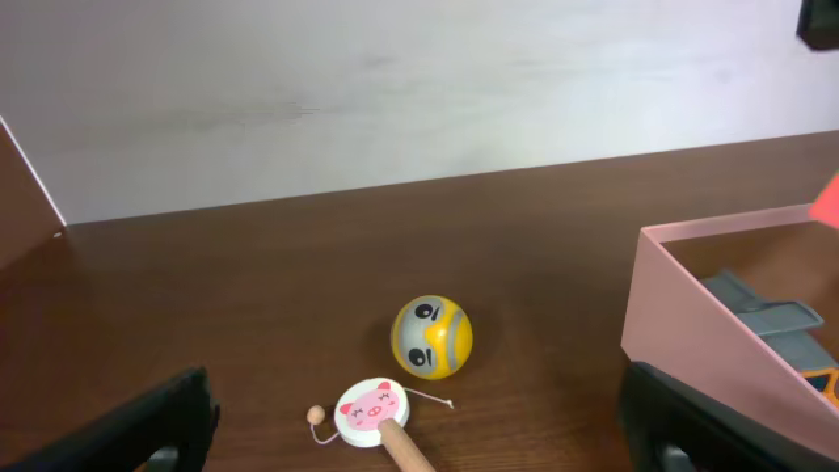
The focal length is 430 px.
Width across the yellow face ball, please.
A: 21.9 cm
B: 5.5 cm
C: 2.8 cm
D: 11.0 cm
B

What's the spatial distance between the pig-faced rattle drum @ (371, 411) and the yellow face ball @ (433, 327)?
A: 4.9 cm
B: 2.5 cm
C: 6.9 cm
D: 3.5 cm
C

